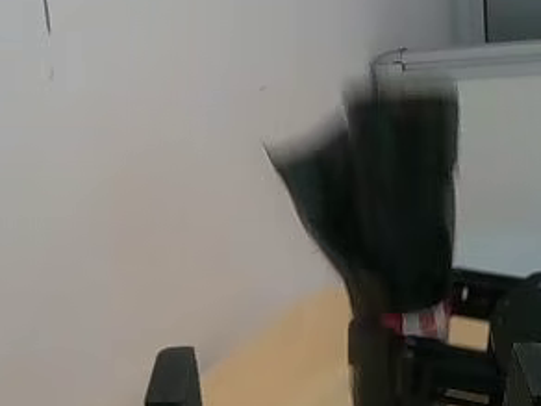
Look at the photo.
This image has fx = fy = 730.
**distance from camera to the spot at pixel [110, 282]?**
about 47.7 centimetres

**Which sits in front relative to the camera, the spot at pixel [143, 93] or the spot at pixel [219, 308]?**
the spot at pixel [143, 93]

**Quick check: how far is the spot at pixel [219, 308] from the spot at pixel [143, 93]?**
about 17.7 centimetres

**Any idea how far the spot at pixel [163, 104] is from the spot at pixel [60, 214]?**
about 10.7 centimetres

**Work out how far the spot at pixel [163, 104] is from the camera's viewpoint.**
about 50.3 centimetres

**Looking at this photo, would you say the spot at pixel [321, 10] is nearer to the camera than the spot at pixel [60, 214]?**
no

